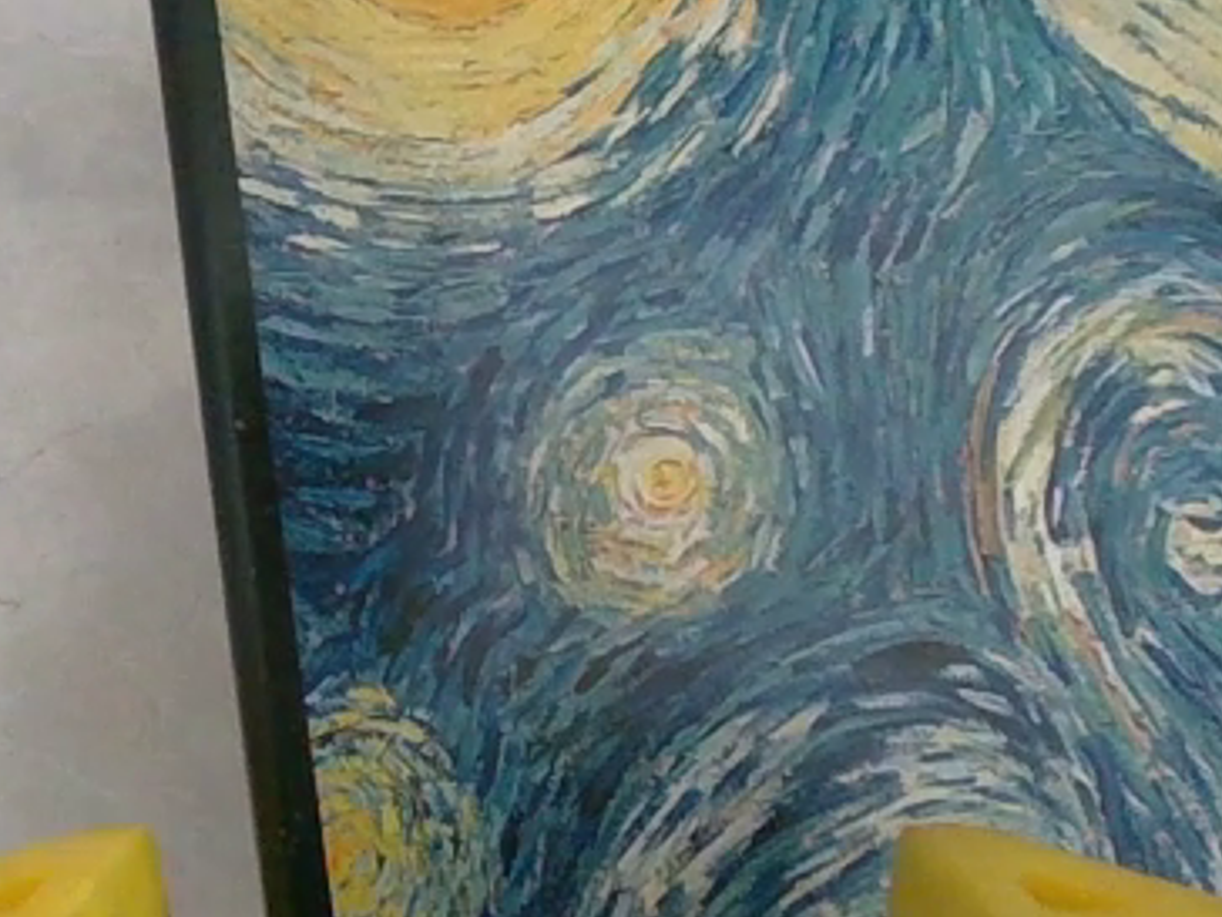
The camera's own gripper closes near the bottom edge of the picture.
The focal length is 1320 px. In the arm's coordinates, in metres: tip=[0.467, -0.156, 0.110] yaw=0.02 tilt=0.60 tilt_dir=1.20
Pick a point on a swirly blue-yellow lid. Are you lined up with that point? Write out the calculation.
Swirly blue-yellow lid: at (874, 431)
Going straight down, the gripper lands at: (520, 887)
Gap right in the image ≈ 0.029 m
Gap up in the image ≈ 0.033 m
Image right, in the arm's axes = (cos(yaw), sin(yaw)) = (cos(0.02), sin(0.02)) = (1.000, 0.020)
Image up, in the arm's axes = (-sin(yaw), cos(yaw)) = (-0.020, 1.000)
Move = gap right × image right + gap up × image up = 0.029 × (1.000, 0.020) + 0.033 × (-0.020, 1.000) = (0.028, 0.034) m
New position = tip + move = (0.467, -0.156) + (0.028, 0.034) = (0.495, -0.122) m
Distance to move = √(0.028² + 0.034²) = 0.044 m
Lined up (within 0.02 m)? 0.044 ≥ 0.02, so no
